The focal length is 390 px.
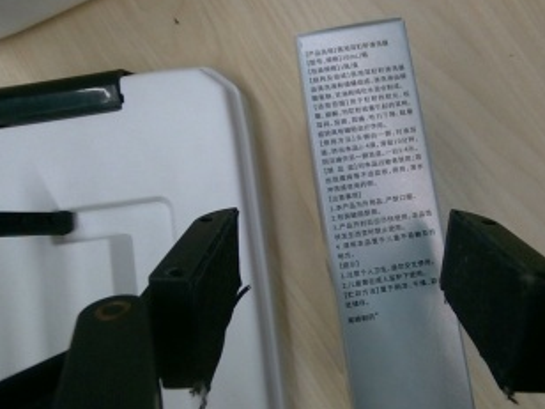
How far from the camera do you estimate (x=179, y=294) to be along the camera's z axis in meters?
0.069

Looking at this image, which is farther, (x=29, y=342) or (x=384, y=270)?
(x=29, y=342)

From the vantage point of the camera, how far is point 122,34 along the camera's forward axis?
22.5cm

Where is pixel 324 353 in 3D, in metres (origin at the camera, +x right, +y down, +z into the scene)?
(0.028, 0.078, 0.199)

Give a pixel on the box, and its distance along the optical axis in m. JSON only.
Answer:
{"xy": [379, 215], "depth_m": 0.116}

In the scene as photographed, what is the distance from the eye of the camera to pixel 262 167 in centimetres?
21.0

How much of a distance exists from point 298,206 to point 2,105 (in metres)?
0.152

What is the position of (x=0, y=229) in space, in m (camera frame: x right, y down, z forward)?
(-0.111, 0.010, 0.166)

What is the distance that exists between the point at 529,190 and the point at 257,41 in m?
0.169

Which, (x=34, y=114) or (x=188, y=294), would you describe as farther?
(x=34, y=114)

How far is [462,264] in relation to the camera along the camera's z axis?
3.22 inches

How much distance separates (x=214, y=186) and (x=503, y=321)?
0.138 m

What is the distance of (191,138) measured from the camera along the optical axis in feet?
0.610

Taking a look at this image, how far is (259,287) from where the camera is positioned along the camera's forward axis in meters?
0.181

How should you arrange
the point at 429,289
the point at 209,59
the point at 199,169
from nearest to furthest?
the point at 429,289 < the point at 199,169 < the point at 209,59

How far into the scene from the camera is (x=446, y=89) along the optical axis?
20.3cm

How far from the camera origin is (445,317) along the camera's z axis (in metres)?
0.111

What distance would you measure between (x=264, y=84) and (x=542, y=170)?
0.157 m
